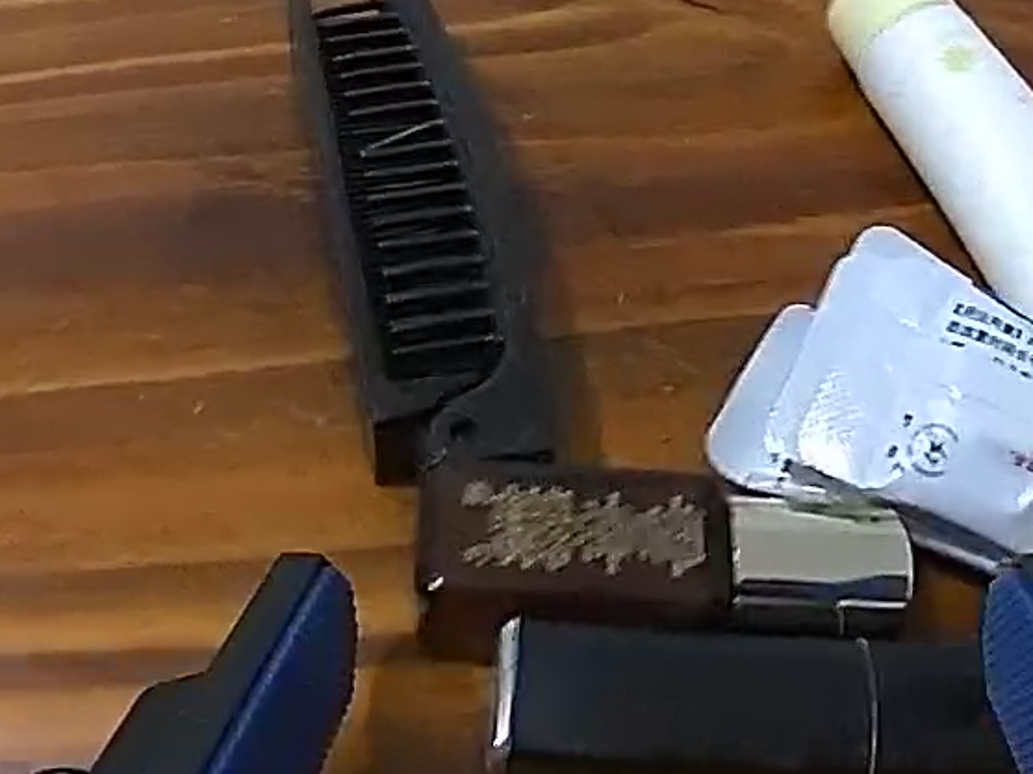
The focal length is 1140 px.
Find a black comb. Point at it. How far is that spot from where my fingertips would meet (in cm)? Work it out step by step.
Where the fingertips would meet: at (657, 574), depth: about 13.1 cm
Black comb: at (427, 232), depth: about 15.8 cm
Forward = object depth - fingertip depth = 15.8 - 13.1 = 2.7 cm
Right of the fingertips: about -3.2 cm
Down from the fingertips: about -4.1 cm
Distance = sqrt(forward^2 + right^2 + down^2) = sqrt(2.7^2 + (-3.2)^2 + (-4.1)^2) = 5.9 cm
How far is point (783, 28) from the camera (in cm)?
22.7
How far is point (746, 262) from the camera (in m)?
0.18
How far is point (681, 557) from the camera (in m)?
0.13
